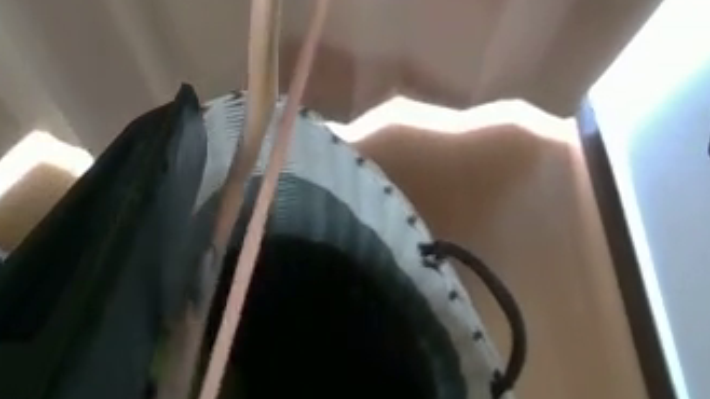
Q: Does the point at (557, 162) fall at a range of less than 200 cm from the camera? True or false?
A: True.
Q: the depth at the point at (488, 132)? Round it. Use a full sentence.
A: From the viewpoint of this photo, the point at (488, 132) is 104 cm away.
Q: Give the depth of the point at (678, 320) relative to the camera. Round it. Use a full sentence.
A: The camera sees the point at (678, 320) at a depth of 92 cm.
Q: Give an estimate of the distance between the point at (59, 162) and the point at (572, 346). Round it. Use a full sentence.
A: The point at (59, 162) and the point at (572, 346) are 76 cm apart.
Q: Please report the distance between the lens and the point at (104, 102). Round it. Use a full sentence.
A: In this image, the depth of the point at (104, 102) is roughly 91 cm.
